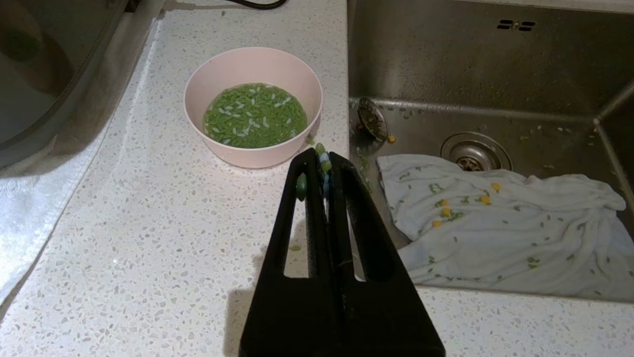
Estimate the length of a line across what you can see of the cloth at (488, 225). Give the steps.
Physical span ≈ 35.9 cm
Opposite edges: (391, 217), (631, 237)
Span in the image = √((631 − 391)² + (237 − 217)²) = 241 px
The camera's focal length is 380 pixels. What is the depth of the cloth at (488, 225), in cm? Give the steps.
Distance from the camera = focal length × physical span / span in the image = 380 × 35.9 / 241 = 56.6 cm
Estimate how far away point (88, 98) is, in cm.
37.9
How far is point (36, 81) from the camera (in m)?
0.261
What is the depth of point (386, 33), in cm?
56.3
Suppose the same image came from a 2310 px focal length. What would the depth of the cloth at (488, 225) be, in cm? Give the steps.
Distance from the camera = focal length × physical span / span in the image = 2310 × 35.9 / 241 = 344.1 cm
